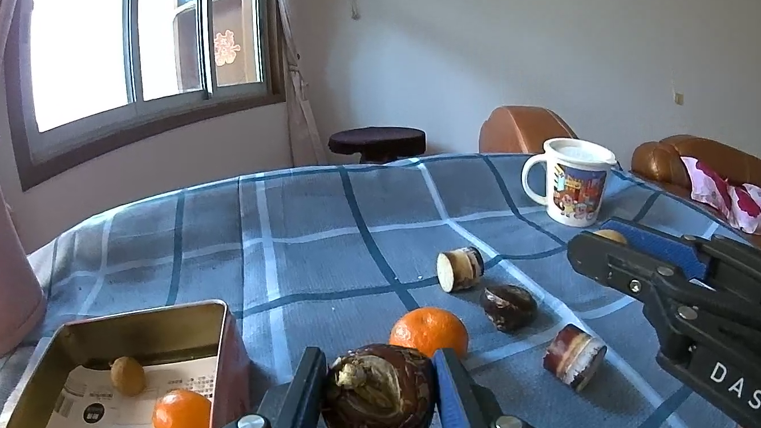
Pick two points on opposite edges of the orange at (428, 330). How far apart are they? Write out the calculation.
Actual span ≈ 4.4 cm
Edge pixels: (398, 320), (467, 344)
Span in the image = sqrt((467 - 398)^2 + (344 - 320)^2) = 73 px
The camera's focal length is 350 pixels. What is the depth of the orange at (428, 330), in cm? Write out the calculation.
Depth = focal length * actual span / span in the image = 350 * 4.4 / 73 = 21.1 cm
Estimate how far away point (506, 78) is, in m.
2.080
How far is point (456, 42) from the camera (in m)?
2.036
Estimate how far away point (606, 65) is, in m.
1.803
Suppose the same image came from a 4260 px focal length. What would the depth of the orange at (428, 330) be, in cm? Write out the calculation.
Depth = focal length * actual span / span in the image = 4260 * 4.4 / 73 = 256.8 cm
